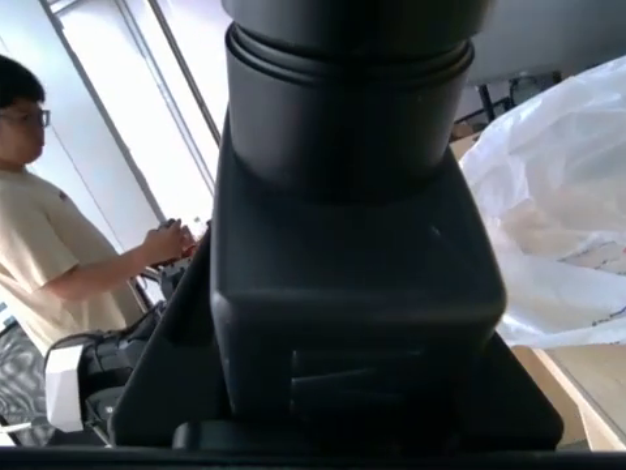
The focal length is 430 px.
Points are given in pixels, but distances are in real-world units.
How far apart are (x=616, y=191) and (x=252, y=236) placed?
534mm

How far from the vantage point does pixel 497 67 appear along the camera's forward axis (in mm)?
1009

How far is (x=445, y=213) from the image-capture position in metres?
0.067

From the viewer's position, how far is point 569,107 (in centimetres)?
43.8

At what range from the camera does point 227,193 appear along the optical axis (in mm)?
65

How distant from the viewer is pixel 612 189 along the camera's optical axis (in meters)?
0.478

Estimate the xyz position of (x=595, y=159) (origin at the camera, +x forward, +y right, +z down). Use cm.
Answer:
(47.7, 30.1, -8.0)

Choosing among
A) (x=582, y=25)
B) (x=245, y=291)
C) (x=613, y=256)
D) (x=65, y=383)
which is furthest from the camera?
(x=582, y=25)

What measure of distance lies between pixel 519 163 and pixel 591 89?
3.56 inches

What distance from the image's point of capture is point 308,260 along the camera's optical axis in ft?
0.194

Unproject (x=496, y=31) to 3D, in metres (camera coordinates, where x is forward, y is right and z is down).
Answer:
(0.959, 0.399, -0.444)

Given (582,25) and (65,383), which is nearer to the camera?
(65,383)

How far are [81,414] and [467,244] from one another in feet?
2.240

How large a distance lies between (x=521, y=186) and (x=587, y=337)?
232mm

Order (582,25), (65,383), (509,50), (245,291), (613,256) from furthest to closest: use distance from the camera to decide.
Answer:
(509,50) → (582,25) → (65,383) → (613,256) → (245,291)

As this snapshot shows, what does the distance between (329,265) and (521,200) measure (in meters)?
0.489

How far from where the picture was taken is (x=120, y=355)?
0.617 meters

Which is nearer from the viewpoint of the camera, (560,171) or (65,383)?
(560,171)

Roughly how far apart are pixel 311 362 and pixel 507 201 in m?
0.482

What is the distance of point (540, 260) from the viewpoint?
44.5 cm

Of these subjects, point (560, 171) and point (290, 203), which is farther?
point (560, 171)

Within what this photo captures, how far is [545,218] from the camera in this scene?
49.4cm

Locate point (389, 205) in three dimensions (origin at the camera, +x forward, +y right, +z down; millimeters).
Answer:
(67, 12, -4)
